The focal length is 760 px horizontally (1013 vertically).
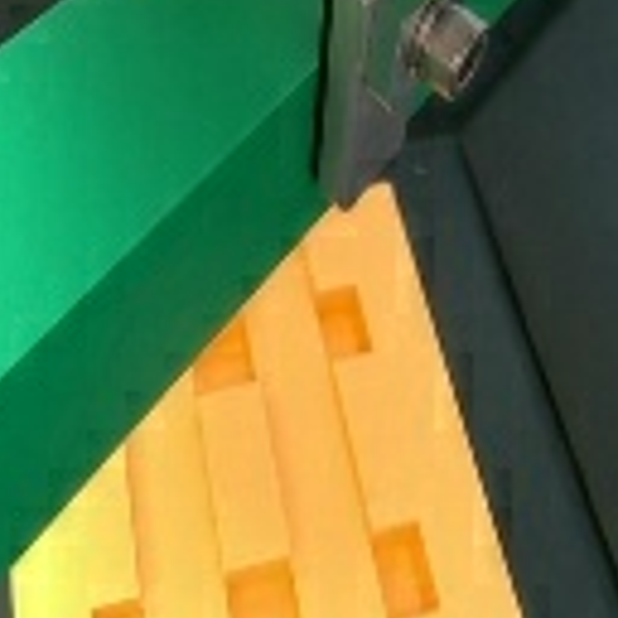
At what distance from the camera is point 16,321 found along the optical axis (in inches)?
4.04

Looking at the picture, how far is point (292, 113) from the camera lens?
13.1cm

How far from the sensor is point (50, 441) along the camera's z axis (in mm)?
116

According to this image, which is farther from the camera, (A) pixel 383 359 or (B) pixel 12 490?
(A) pixel 383 359

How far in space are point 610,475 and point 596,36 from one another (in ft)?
0.652

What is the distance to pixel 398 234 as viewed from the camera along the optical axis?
0.440 meters

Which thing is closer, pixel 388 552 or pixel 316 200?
pixel 316 200

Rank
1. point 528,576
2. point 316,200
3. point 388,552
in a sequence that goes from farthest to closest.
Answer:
point 528,576 → point 388,552 → point 316,200

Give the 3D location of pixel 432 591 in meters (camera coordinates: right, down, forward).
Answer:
(0.057, 0.099, 0.370)

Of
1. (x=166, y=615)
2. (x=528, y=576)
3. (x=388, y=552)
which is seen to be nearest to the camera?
(x=166, y=615)

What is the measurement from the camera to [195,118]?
12.3 centimetres

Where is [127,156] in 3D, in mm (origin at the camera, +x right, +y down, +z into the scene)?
(-29, -18, 118)

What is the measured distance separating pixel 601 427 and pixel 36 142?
39.1cm

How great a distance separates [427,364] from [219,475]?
0.389 ft

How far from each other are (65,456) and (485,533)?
11.47 inches

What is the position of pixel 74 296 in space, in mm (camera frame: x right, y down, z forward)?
(-34, -1, 105)

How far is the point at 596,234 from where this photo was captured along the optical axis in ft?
1.504

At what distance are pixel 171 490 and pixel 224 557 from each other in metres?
0.040

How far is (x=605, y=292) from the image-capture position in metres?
0.450

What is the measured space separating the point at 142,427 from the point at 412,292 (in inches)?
6.19

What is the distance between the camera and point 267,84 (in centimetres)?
12.8

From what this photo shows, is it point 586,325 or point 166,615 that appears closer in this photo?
point 166,615

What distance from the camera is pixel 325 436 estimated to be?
1.309ft
